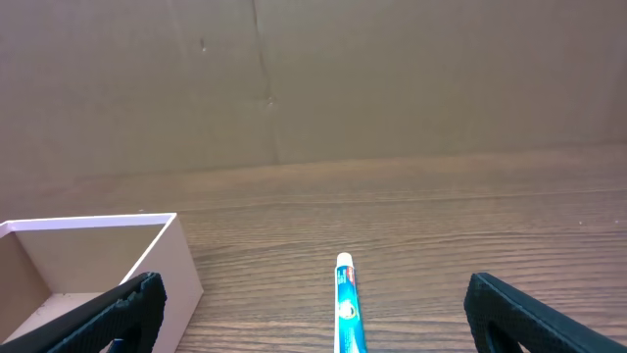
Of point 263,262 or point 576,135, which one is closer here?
point 263,262

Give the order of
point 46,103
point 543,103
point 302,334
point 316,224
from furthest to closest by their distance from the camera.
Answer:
1. point 46,103
2. point 543,103
3. point 316,224
4. point 302,334

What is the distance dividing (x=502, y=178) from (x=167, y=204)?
556 millimetres

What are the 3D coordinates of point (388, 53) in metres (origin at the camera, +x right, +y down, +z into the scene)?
(0.133, -0.208, 0.542)

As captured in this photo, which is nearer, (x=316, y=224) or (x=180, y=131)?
(x=316, y=224)

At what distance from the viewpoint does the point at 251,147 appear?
2.065ft

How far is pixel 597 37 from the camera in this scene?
1.693 feet

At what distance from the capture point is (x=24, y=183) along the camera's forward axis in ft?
2.25

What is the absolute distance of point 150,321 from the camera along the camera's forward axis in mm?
89

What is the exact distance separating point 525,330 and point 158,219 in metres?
0.31

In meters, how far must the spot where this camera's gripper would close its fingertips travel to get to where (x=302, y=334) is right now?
0.23

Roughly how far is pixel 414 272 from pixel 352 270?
7.3 centimetres

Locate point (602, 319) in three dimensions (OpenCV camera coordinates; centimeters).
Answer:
(25.6, 12.6, 27.7)

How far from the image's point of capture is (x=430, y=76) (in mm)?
556

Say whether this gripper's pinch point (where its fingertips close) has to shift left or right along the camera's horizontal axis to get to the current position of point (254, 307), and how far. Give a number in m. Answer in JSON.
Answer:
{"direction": "left", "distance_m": 0.058}

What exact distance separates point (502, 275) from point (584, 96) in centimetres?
43.8

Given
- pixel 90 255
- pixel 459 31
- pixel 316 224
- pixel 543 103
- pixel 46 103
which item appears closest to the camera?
pixel 90 255

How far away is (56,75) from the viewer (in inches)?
22.86

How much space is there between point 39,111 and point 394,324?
28.85 inches

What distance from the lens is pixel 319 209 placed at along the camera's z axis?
1.581 ft

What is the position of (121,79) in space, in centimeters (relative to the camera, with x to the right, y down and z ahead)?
(-34.7, -17.5, 58.0)

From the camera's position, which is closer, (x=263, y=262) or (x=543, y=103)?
(x=263, y=262)

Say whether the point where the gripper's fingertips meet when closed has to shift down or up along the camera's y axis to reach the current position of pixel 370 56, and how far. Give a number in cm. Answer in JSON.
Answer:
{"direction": "up", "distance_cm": 23.9}

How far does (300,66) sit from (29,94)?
0.52 metres

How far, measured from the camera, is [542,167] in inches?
21.01

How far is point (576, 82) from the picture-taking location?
21.57 inches

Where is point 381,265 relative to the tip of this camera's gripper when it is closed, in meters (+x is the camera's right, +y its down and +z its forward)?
(0.081, 0.068, 0.267)
